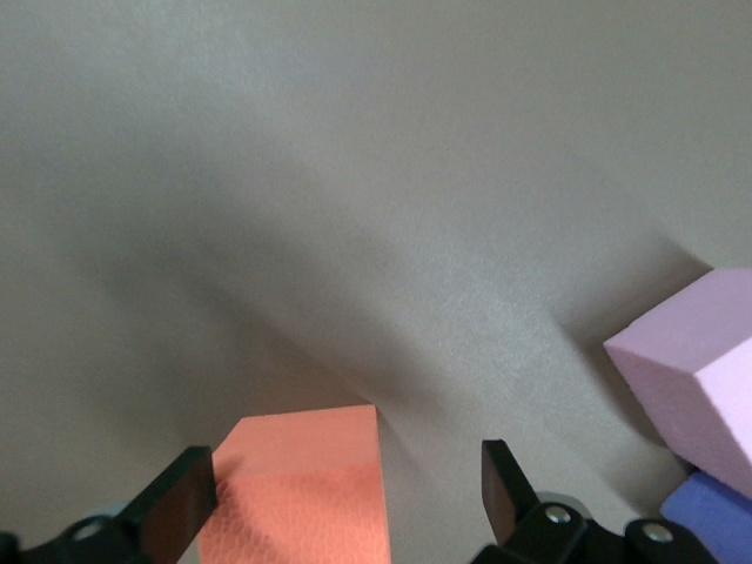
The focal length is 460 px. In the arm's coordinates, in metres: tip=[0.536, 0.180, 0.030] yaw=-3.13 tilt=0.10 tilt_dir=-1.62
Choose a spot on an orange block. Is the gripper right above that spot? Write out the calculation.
Orange block: at (299, 475)
Where the gripper would land: (348, 449)
Error right in the image ≈ -0.014 m
Error up in the image ≈ 0.002 m
Image right, in the arm's axes = (cos(yaw), sin(yaw)) = (cos(-3.13), sin(-3.13)) = (-1.000, -0.012)
Image up, in the arm's axes = (-sin(yaw), cos(yaw)) = (0.012, -1.000)
Move = error right × image right + error up × image up = -0.014 × (-1.000, -0.012) + 0.002 × (0.012, -1.000) = (0.014, -0.002) m
Target = tip + move = (0.536, 0.180) + (0.014, -0.002) = (0.550, 0.178) m
Length of the move = √(0.014² + (-0.002)²) = 0.014 m
Lined up (within 0.02 m)? 0.014 < 0.02, so yes
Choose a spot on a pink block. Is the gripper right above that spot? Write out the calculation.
Pink block: at (683, 357)
Where the gripper would land: (348, 449)
Error right in the image ≈ 0.116 m
Error up in the image ≈ 0.033 m
Image right, in the arm's axes = (cos(yaw), sin(yaw)) = (cos(-3.13), sin(-3.13)) = (-1.000, -0.012)
Image up, in the arm's axes = (-sin(yaw), cos(yaw)) = (0.012, -1.000)
Move = error right × image right + error up × image up = 0.116 × (-1.000, -0.012) + 0.033 × (0.012, -1.000) = (-0.116, -0.034) m
Target = tip + move = (0.536, 0.180) + (-0.116, -0.034) = (0.420, 0.146) m
Length of the move = √((-0.116)² + (-0.034)²) = 0.121 m
Lined up (within 0.02 m)? 0.121 ≥ 0.02, so no
